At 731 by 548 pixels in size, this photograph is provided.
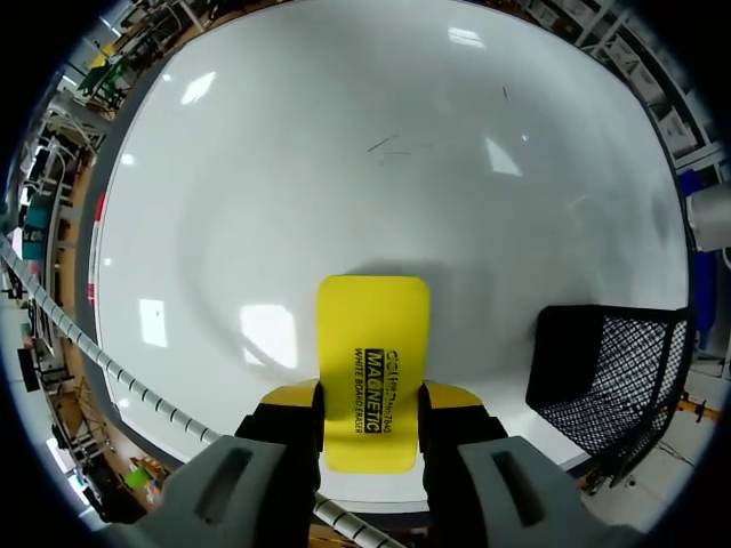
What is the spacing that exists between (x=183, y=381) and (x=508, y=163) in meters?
0.291

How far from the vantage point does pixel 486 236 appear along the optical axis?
0.429 feet

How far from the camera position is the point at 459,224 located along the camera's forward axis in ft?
0.431

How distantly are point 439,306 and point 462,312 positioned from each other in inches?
0.56

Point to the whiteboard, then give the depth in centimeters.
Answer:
(343, 148), 13.5 centimeters

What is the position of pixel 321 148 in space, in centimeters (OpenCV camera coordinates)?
(-3.2, -8.3, 13.5)

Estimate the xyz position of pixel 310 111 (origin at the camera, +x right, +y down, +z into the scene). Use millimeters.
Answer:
(-44, -119, 137)

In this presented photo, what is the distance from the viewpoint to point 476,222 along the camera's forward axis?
5.16 inches

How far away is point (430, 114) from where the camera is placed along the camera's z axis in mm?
134

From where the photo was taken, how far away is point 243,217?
136mm

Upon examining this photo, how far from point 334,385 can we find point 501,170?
0.524ft

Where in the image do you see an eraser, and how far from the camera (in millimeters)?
[375,320], 95 millimeters

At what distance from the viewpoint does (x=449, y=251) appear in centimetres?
13.1

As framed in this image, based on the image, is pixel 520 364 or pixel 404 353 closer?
pixel 404 353

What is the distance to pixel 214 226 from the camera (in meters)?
0.137

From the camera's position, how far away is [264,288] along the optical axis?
0.134 metres

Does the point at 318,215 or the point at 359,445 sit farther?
the point at 318,215

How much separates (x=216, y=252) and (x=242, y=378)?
3.35 inches
